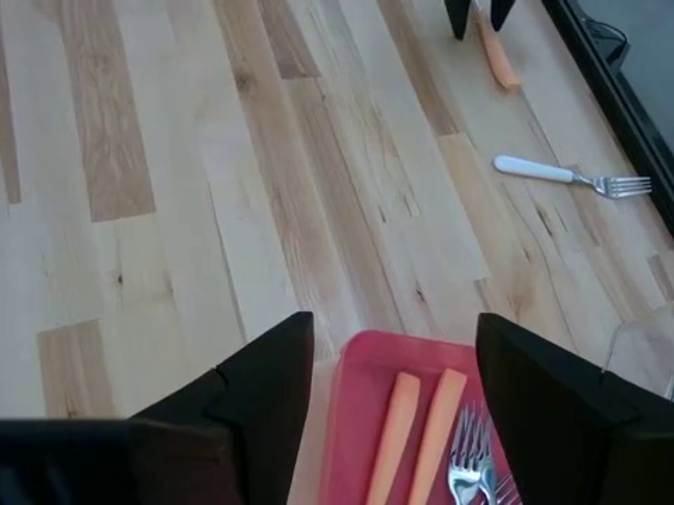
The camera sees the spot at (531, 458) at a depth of 3.1 inches.
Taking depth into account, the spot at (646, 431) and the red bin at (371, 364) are 11.8 inches apart.
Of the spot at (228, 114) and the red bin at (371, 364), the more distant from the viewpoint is the spot at (228, 114).
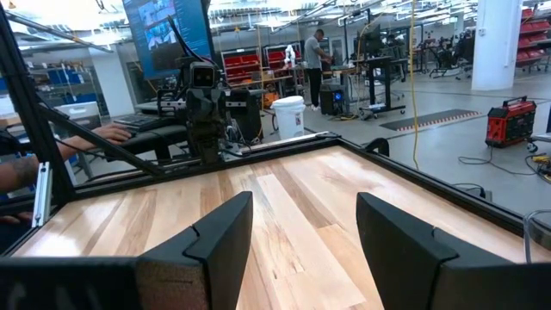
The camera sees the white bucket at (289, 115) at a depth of 141.5 inches.
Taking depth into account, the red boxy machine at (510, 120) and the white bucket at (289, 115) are 90.0 inches apart.
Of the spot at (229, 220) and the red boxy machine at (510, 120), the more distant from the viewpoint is the red boxy machine at (510, 120).
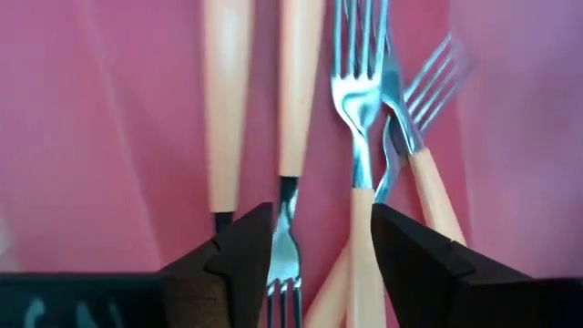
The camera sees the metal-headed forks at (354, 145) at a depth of 5.5 inches.
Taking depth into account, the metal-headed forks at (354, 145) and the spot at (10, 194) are 5.5 inches apart.
